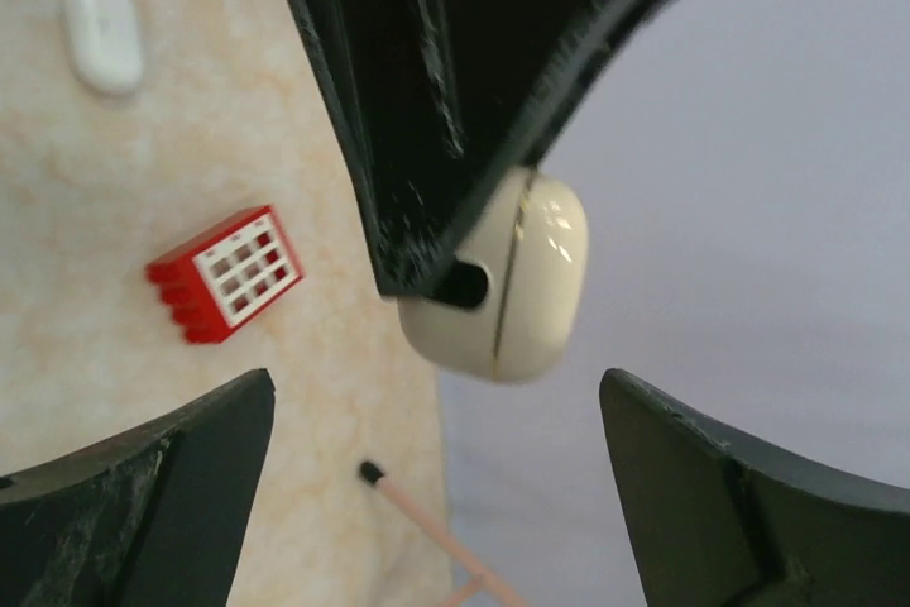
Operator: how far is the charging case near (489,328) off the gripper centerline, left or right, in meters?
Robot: 0.013 m right
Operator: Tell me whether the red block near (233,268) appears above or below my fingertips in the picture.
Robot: above
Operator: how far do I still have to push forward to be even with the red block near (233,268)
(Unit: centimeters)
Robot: 18.2 cm
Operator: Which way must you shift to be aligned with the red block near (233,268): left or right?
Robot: left
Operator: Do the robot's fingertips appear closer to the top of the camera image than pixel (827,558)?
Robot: yes
